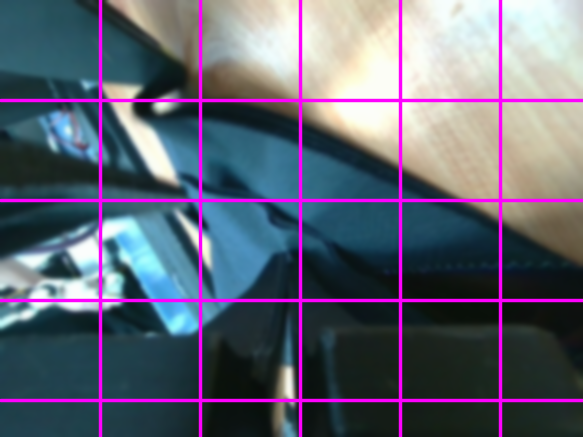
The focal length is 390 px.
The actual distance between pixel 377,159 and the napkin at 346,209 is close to 0.018m.
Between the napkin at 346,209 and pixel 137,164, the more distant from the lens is pixel 137,164.
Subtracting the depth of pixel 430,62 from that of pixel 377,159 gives 0.022m.
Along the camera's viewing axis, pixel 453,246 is 0.082m out.
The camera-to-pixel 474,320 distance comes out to 0.088m.
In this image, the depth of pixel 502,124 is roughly 0.064m.
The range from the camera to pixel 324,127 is 0.100m.
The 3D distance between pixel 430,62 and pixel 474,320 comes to 0.057m.
